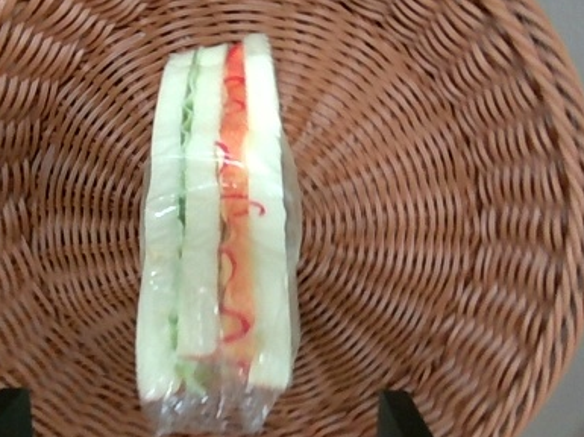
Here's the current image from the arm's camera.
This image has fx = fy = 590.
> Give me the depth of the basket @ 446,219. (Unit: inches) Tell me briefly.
Around 11.3 inches.
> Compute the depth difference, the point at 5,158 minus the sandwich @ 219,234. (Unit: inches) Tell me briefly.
2.6 inches, approximately.
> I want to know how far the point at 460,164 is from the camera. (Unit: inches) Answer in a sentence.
I'd estimate 11.2 inches.
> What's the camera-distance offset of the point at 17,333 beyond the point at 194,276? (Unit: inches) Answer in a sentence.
It's 3.4 inches farther away.
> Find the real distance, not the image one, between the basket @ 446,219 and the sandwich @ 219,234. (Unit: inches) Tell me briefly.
roughly 5.3 inches
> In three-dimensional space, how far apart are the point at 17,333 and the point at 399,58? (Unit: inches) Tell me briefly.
Around 8.8 inches, point to point.
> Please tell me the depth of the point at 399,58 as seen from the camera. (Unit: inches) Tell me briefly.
10.8 inches from the camera.
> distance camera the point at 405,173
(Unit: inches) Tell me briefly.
Maybe 11.1 inches.
